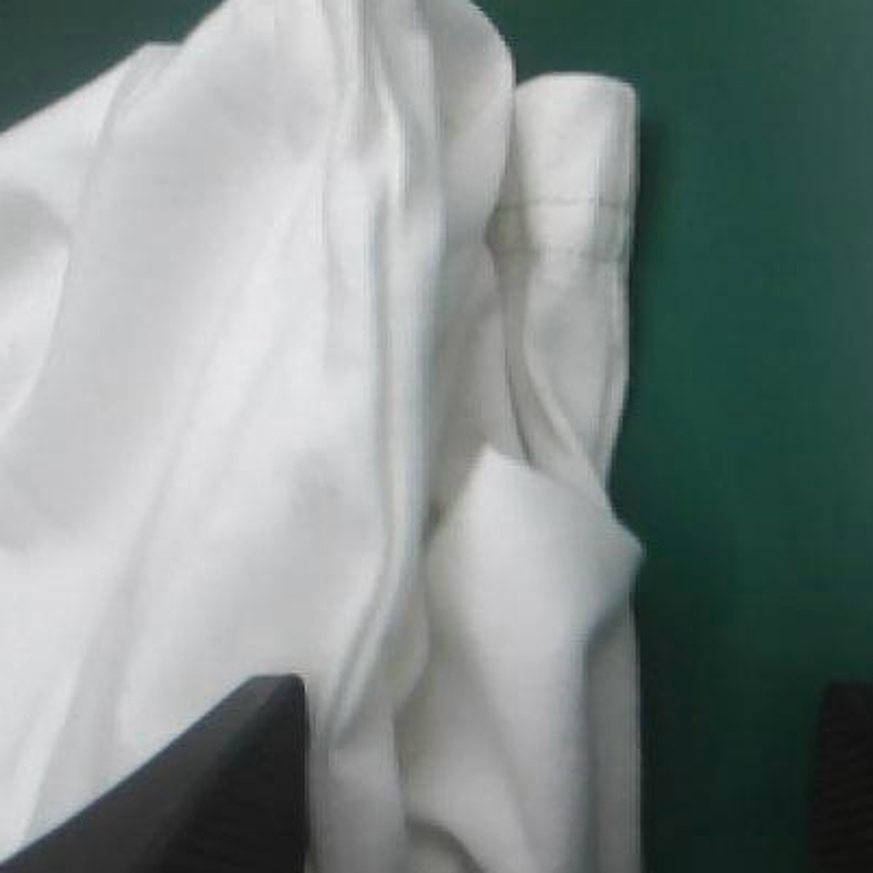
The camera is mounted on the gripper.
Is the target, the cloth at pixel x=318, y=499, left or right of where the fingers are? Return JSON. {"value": "left"}
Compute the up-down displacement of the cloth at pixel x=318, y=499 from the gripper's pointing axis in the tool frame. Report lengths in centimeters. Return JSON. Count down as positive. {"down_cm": -2.7}
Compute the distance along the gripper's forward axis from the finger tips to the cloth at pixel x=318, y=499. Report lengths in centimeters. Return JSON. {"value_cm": 1.1}
